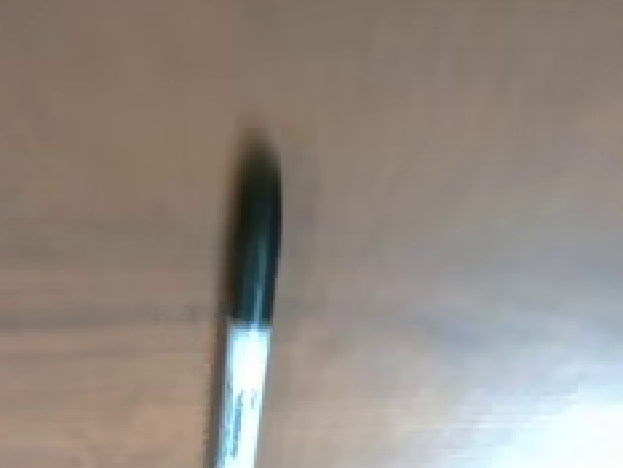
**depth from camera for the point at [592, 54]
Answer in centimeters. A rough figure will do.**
roughly 25cm

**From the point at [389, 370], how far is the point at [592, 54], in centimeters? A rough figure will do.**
roughly 11cm

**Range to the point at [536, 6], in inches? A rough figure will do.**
roughly 10in

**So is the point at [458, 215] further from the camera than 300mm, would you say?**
no

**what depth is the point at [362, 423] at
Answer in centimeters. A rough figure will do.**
roughly 27cm

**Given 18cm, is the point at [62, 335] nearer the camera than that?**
no

